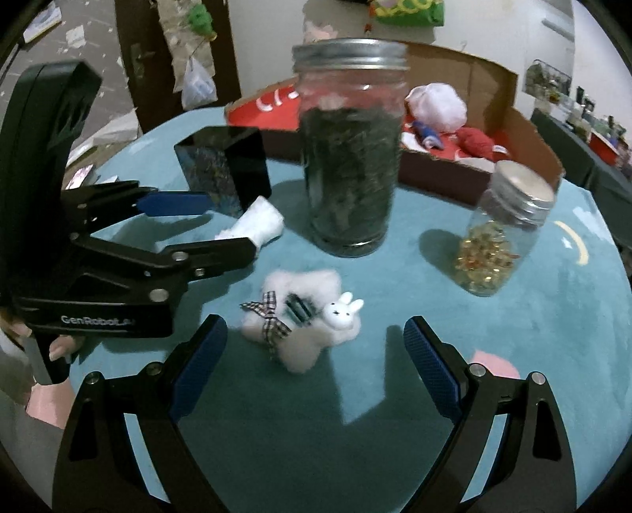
how much farther the point at [494, 96] is than the point at [490, 212]: 15.1 cm.
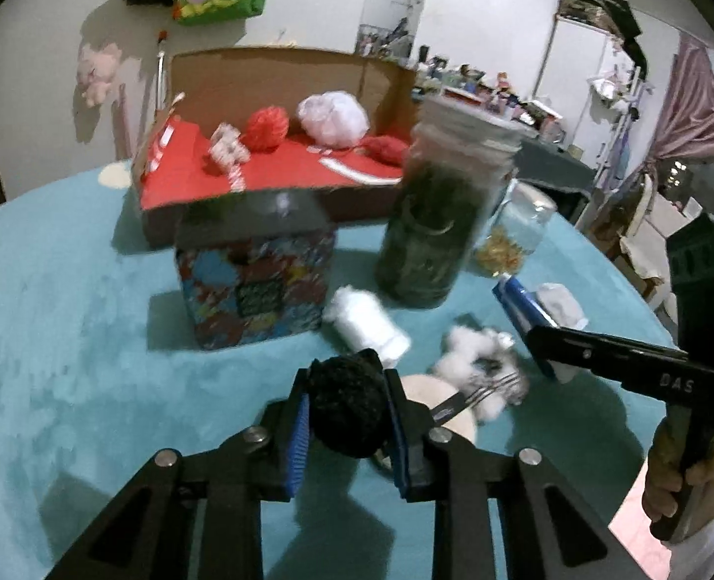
how much farther the point at [474, 300] is than the point at [345, 318]: 6.0 cm.
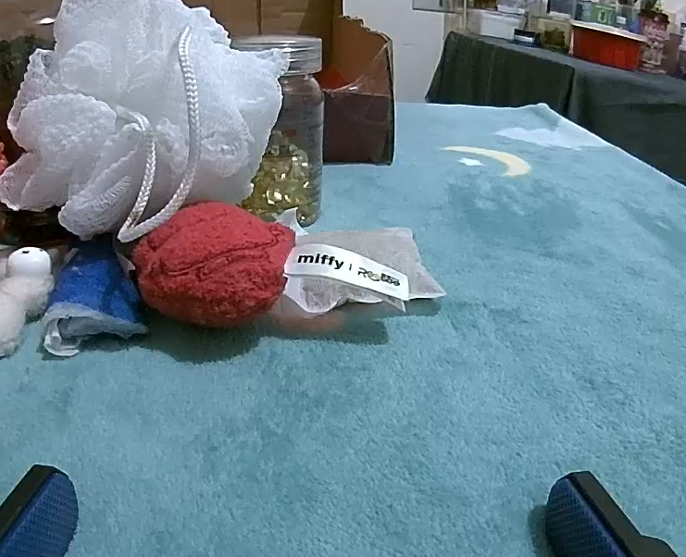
how much farther the point at [574, 55] is than the point at [144, 352]: 94.8 cm.
